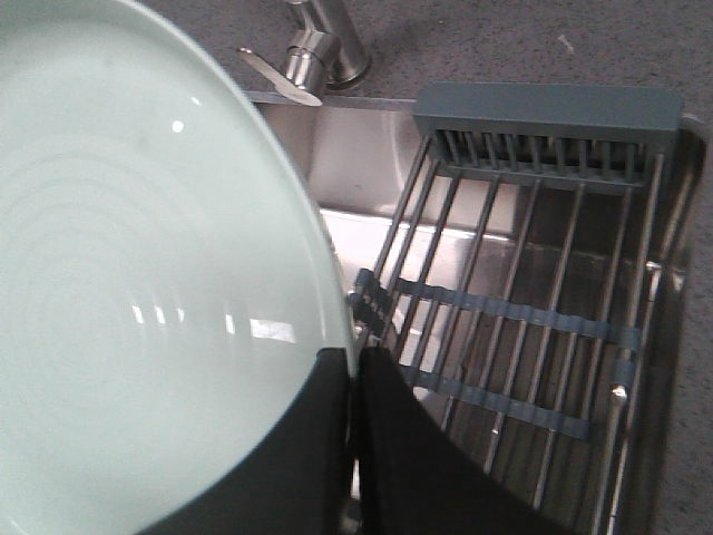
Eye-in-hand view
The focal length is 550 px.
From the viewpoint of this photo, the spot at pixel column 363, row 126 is 52.1 cm away.
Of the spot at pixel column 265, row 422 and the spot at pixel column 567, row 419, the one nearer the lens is the spot at pixel column 265, row 422.
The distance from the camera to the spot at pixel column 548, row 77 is 43.4 cm.
